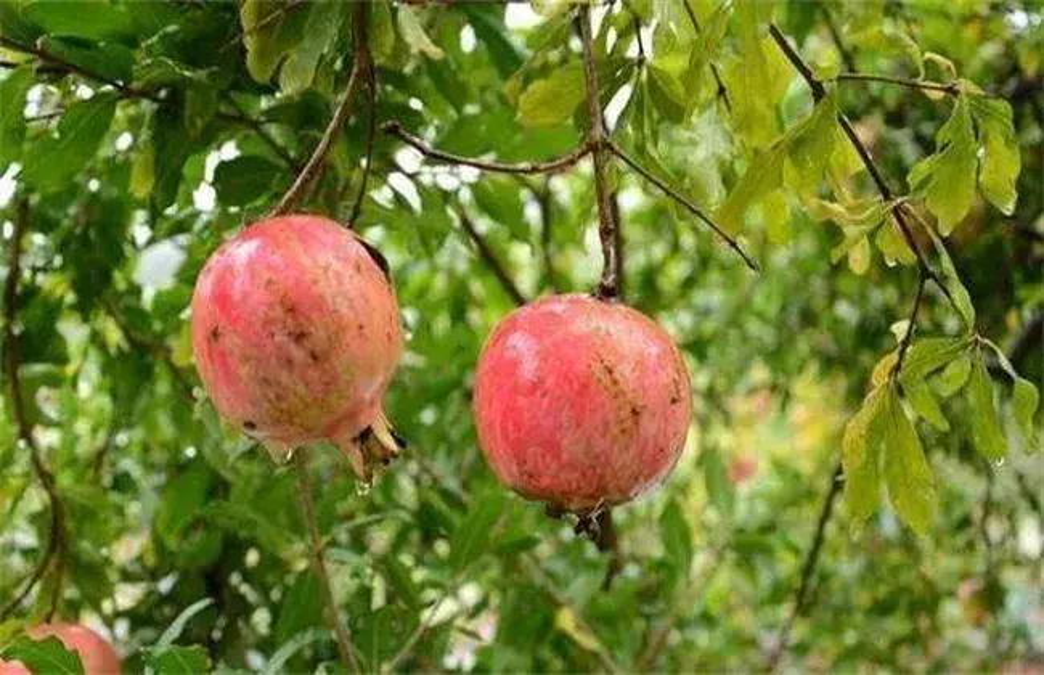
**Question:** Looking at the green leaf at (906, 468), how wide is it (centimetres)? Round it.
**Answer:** 2 centimetres

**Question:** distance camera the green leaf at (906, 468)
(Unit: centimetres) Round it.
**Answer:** 97 centimetres

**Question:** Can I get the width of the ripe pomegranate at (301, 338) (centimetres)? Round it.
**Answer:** 9 centimetres

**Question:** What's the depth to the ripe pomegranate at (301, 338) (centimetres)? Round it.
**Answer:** 80 centimetres

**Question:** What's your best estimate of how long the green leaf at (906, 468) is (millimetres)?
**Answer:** 62 millimetres

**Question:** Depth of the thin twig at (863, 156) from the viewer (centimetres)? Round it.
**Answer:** 97 centimetres

